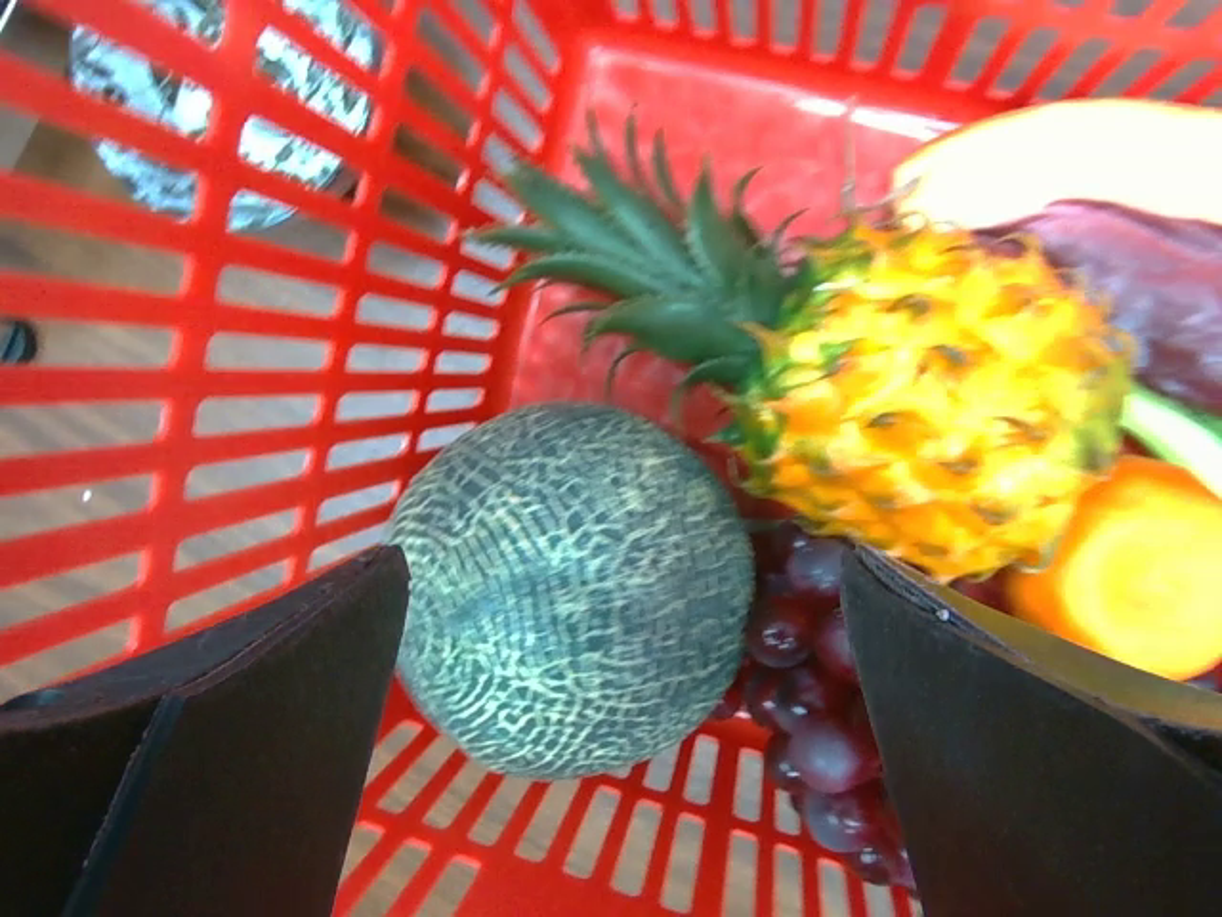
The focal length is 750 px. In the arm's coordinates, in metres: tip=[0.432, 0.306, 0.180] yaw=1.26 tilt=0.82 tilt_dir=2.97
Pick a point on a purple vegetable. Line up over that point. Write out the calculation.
Purple vegetable: at (1156, 266)
Where the gripper would land: (651, 524)
Offset right in the picture ≈ 0.150 m
Offset up in the picture ≈ 0.076 m
Picture right, in the arm's axes = (cos(yaw), sin(yaw)) = (cos(1.26), sin(1.26)) = (0.306, 0.952)
Picture up, in the arm's axes = (-sin(yaw), cos(yaw)) = (-0.952, 0.306)
Move = offset right × picture right + offset up × picture up = 0.150 × (0.306, 0.952) + 0.076 × (-0.952, 0.306) = (-0.026, 0.166) m
Goal = tip + move = (0.432, 0.306) + (-0.026, 0.166) = (0.406, 0.472) m
Length of the move = √((-0.026)² + 0.166²) = 0.168 m
Lined up before moving (within 0.02 m)? 0.168 ≥ 0.02, so no
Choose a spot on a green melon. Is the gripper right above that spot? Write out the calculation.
Green melon: at (575, 545)
Where the gripper would land: (651, 524)
Offset right in the picture ≈ -0.019 m
Offset up in the picture ≈ -0.004 m
Picture right, in the arm's axes = (cos(yaw), sin(yaw)) = (cos(1.26), sin(1.26)) = (0.306, 0.952)
Picture up, in the arm's axes = (-sin(yaw), cos(yaw)) = (-0.952, 0.306)
Move = offset right × picture right + offset up × picture up = -0.019 × (0.306, 0.952) + (-0.004) × (-0.952, 0.306) = (-0.002, -0.019) m
Goal = tip + move = (0.432, 0.306) + (-0.002, -0.019) = (0.430, 0.287) m
Length of the move = √((-0.002)² + (-0.019)²) = 0.019 m
Lined up (within 0.02 m)? 0.019 < 0.02, so yes
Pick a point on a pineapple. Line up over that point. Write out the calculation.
Pineapple: at (923, 386)
Where the gripper would land: (651, 524)
Offset right in the picture ≈ 0.069 m
Offset up in the picture ≈ 0.037 m
Picture right, in the arm's axes = (cos(yaw), sin(yaw)) = (cos(1.26), sin(1.26)) = (0.306, 0.952)
Picture up, in the arm's axes = (-sin(yaw), cos(yaw)) = (-0.952, 0.306)
Move = offset right × picture right + offset up × picture up = 0.069 × (0.306, 0.952) + 0.037 × (-0.952, 0.306) = (-0.014, 0.077) m
Goal = tip + move = (0.432, 0.306) + (-0.014, 0.077) = (0.418, 0.383) m
Length of the move = √((-0.014)² + 0.077²) = 0.078 m
Lined up before moving (within 0.02 m)? 0.078 ≥ 0.02, so no
